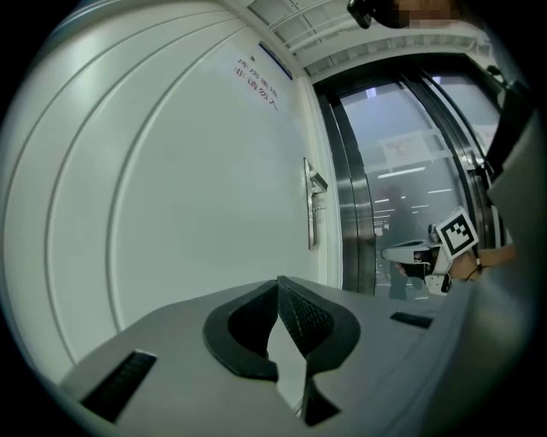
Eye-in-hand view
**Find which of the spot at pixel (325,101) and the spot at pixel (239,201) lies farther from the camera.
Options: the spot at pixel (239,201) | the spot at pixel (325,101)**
the spot at pixel (325,101)

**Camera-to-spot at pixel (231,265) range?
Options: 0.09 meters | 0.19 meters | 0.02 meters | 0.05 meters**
0.19 meters

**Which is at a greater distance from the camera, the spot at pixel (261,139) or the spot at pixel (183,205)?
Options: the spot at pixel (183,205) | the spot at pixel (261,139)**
the spot at pixel (261,139)

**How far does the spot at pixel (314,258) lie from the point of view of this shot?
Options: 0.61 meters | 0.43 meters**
0.43 meters

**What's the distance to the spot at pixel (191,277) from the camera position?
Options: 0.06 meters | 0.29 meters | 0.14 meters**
0.14 meters

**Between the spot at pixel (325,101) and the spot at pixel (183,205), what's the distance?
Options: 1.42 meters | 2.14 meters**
1.42 meters

